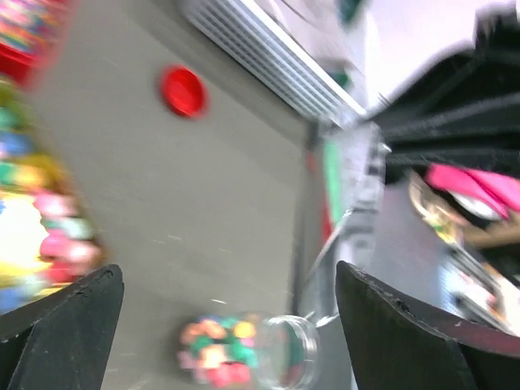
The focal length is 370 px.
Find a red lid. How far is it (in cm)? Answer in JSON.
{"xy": [184, 89], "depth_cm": 46.4}
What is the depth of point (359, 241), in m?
0.162
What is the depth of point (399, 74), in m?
0.807
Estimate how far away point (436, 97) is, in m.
0.206
